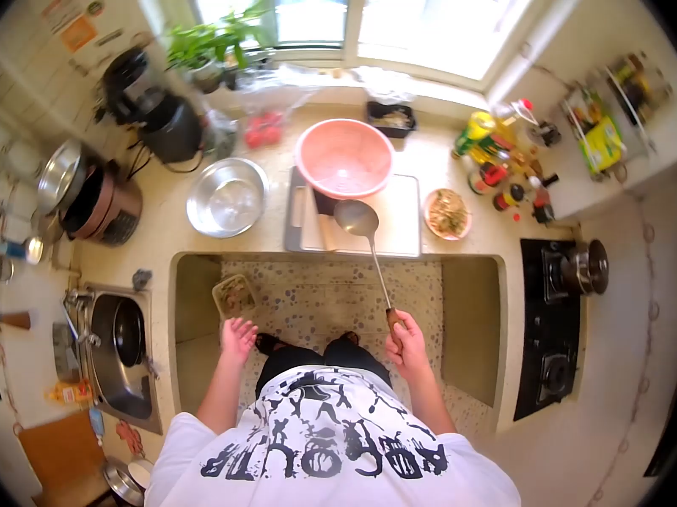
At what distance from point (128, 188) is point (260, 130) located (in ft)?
1.921

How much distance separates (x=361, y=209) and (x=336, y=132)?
0.444 metres

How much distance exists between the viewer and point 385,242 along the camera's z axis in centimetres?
84.1

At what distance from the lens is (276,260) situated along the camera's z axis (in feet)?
5.193

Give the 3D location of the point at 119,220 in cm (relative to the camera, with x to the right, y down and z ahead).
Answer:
(-73.2, -10.8, 64.3)

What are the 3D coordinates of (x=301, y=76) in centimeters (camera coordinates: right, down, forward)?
(-11.9, -60.3, 73.8)

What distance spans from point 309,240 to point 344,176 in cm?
24.9

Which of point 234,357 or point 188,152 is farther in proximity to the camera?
point 188,152

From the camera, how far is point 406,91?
738mm

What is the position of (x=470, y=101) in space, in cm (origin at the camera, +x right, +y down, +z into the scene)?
(52.4, -59.1, 80.1)

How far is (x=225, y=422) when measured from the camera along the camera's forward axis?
1.341ft

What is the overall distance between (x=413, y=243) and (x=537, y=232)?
628mm

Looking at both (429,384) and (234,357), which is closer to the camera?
(429,384)

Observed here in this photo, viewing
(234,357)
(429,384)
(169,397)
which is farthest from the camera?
(169,397)

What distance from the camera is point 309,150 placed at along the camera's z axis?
0.837 metres

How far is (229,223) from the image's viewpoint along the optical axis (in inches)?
30.95

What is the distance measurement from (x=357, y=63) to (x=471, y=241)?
0.756 meters

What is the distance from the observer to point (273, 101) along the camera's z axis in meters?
0.753

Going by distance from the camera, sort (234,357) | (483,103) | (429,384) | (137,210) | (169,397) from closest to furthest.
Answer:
(429,384) < (234,357) < (169,397) < (137,210) < (483,103)

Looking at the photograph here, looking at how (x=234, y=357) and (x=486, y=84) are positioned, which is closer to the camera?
(x=234, y=357)

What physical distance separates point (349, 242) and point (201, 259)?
3.032 ft

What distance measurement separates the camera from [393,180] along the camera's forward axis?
0.877 m

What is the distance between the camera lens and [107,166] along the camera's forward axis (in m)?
0.546
